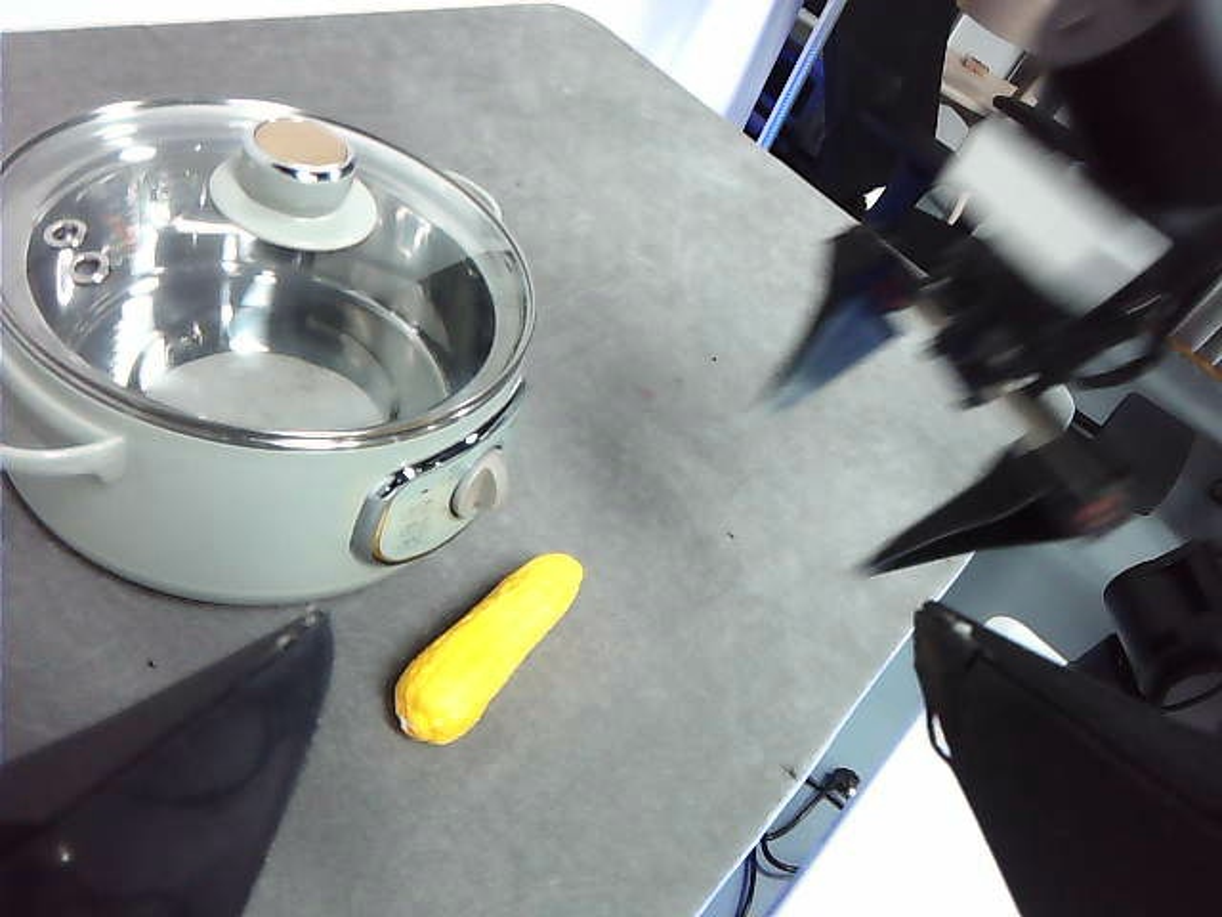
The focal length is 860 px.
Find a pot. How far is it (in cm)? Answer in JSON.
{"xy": [212, 518], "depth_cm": 35.9}
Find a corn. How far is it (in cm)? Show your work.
Pixel: (487, 648)
Opposite edges: (407, 737), (556, 553)
Apparent size = √((556 − 407)² + (737 − 553)²) = 237 px
Physical size ≈ 12.9 cm
Distance from the camera = focal length × physical size ÷ apparent size = 860 × 12.9 ÷ 237 = 46.8 cm
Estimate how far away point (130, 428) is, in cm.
32.8
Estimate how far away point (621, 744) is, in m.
0.458
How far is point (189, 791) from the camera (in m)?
0.095
